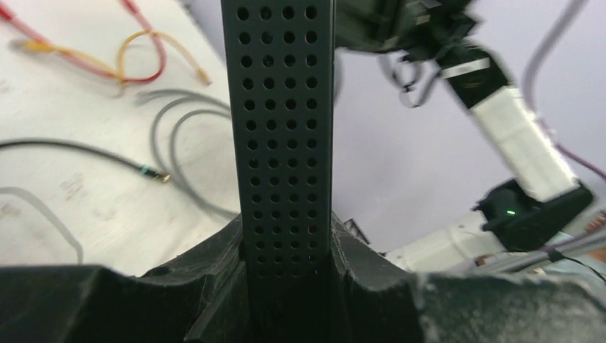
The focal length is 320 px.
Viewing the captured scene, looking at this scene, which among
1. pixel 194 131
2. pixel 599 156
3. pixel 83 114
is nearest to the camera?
pixel 83 114

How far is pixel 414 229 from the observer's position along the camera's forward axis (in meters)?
0.864

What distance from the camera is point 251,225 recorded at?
86mm

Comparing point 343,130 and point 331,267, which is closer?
point 331,267

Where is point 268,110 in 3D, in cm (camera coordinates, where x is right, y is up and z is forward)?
(-0.8, 1.5, 7.6)

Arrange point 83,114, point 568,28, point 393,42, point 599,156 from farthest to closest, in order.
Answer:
point 599,156 > point 568,28 > point 83,114 > point 393,42

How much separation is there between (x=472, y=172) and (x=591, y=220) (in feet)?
1.017

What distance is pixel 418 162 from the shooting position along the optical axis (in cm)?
80.2

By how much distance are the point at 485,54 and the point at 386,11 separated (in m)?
0.140

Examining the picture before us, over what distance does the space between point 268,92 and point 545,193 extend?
1.546 feet

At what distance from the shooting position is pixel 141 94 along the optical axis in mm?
537

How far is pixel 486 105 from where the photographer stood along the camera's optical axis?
0.369m

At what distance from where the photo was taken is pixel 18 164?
342mm

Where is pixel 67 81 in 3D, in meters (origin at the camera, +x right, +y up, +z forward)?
(-0.328, 0.124, 0.438)

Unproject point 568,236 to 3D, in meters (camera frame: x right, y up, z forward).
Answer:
(0.633, -0.154, 0.746)

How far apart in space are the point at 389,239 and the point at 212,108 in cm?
58.8

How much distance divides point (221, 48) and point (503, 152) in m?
0.725

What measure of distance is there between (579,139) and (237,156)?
94.2 centimetres

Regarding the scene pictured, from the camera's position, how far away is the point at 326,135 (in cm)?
7.9

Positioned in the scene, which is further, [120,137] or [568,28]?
[568,28]

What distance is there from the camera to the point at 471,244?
1.585 ft

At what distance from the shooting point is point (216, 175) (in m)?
0.579

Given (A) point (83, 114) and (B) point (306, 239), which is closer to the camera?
(B) point (306, 239)
